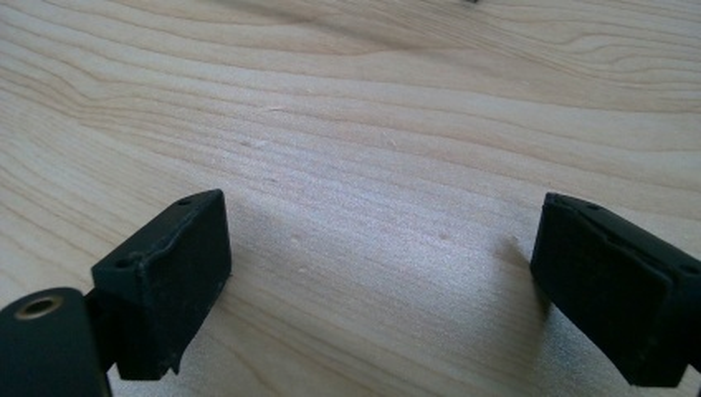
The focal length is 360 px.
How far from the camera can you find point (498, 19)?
0.475 feet

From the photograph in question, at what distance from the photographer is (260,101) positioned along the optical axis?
0.125 m

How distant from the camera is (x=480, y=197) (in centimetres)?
10.9

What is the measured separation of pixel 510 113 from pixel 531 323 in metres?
0.069

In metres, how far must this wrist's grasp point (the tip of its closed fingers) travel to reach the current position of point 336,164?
0.022

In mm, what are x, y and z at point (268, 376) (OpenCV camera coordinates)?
(-20, 44, 88)

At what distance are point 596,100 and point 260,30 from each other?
127mm

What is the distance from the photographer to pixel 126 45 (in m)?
0.138

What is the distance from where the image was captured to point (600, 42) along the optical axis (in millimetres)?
139

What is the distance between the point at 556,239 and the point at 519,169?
0.038 meters

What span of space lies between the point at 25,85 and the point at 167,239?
0.382ft

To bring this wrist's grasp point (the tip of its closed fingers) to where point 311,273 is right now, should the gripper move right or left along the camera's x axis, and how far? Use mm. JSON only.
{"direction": "left", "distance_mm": 19}

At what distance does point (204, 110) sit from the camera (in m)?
0.124

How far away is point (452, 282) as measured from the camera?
3.86 inches

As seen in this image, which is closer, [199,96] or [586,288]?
[586,288]

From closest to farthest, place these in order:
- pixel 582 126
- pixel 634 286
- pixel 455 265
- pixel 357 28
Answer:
pixel 634 286 → pixel 455 265 → pixel 582 126 → pixel 357 28

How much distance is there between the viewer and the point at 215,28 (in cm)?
14.2

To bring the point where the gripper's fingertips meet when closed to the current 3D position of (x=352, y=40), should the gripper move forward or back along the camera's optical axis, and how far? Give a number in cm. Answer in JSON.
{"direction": "forward", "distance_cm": 2.6}

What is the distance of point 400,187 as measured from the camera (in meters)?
0.111

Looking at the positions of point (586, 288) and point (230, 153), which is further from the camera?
point (230, 153)

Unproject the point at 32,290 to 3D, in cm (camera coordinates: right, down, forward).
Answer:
(-8.6, 2.5, 9.7)

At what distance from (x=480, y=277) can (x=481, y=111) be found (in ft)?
0.190

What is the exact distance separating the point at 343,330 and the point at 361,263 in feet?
0.059

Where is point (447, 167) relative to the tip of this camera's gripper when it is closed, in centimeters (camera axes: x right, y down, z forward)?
(2.2, -1.6, 0.1)

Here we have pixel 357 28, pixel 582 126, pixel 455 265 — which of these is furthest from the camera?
pixel 357 28

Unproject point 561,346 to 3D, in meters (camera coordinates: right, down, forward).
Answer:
(0.054, 0.038, 0.091)

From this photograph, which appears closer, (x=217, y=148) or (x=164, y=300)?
(x=164, y=300)
